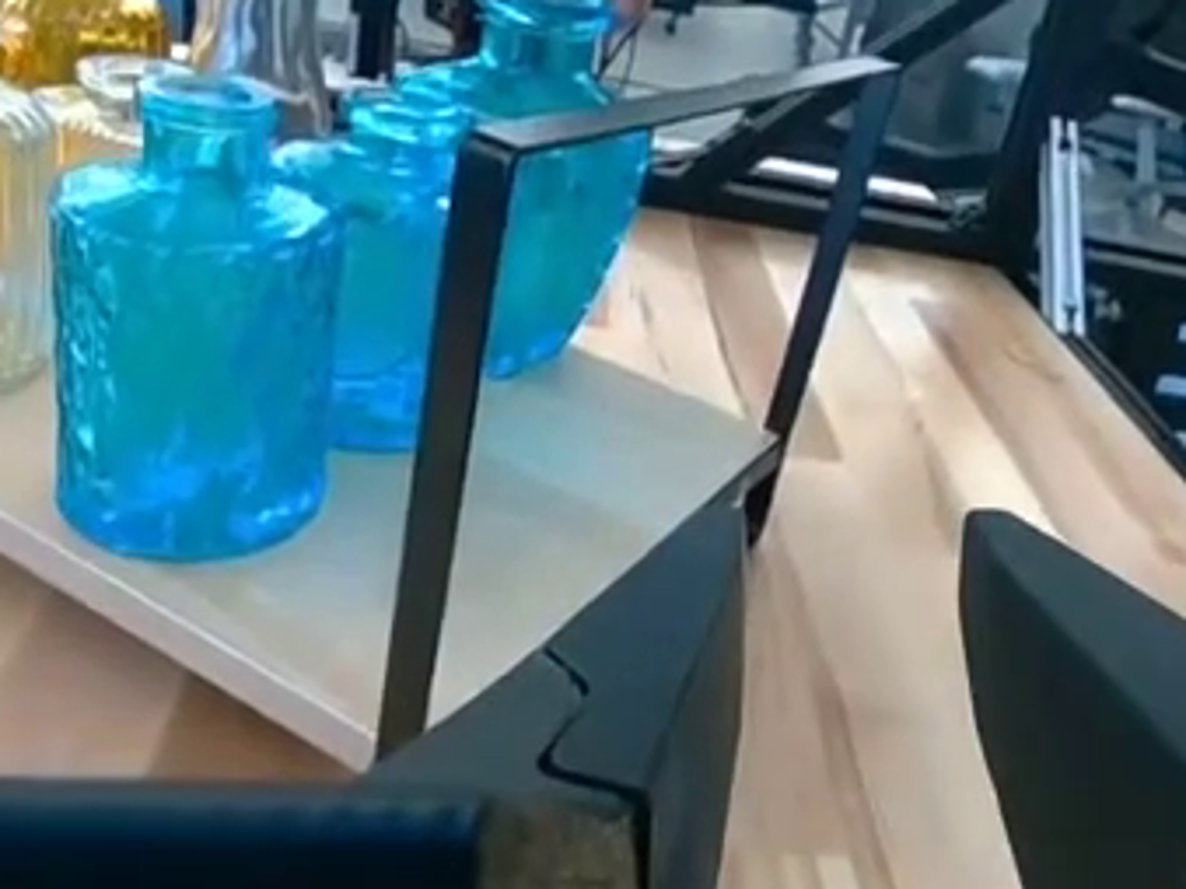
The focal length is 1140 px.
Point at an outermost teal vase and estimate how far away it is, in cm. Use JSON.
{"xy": [194, 246], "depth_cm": 25.2}
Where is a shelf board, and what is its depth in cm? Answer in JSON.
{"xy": [606, 453], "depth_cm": 36.4}
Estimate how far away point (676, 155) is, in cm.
75.8
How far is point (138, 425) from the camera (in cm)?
26.7
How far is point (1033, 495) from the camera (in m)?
0.502
